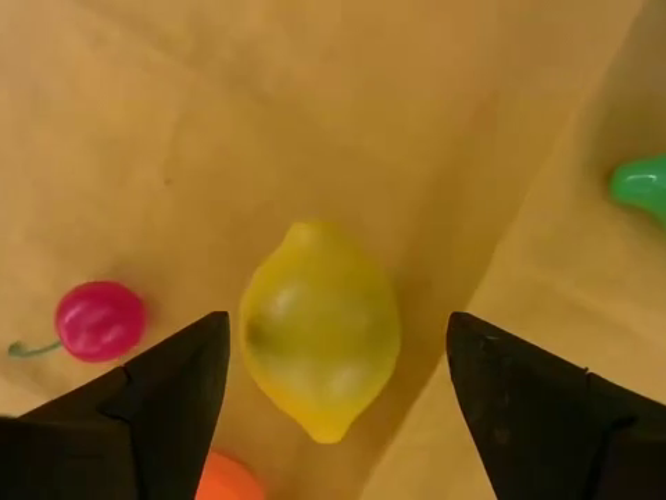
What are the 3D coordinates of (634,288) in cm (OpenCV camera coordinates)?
(8.8, 1.1, 13.7)

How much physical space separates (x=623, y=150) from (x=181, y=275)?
0.446 ft

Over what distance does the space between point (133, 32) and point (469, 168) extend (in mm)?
111

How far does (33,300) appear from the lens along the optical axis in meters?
0.14

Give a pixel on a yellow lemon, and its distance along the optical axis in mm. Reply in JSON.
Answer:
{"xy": [318, 327], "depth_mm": 100}

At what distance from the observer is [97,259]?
141 mm

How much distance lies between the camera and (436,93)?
0.442 ft

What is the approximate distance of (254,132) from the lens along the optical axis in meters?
0.14

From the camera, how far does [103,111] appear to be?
0.451ft

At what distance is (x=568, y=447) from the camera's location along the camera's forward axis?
0.07 metres

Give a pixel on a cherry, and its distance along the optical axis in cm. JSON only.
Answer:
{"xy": [99, 320], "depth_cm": 12.7}

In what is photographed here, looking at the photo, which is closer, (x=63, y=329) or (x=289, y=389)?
(x=289, y=389)

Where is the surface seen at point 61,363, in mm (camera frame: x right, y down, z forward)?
(-91, 38, 142)

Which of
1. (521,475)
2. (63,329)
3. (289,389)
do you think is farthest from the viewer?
(63,329)

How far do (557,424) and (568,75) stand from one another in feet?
0.33

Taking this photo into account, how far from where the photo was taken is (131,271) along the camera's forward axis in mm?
141

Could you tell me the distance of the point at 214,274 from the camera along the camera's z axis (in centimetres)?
14.1

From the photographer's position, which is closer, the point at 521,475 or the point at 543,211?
the point at 521,475

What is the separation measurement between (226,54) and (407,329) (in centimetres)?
10.2
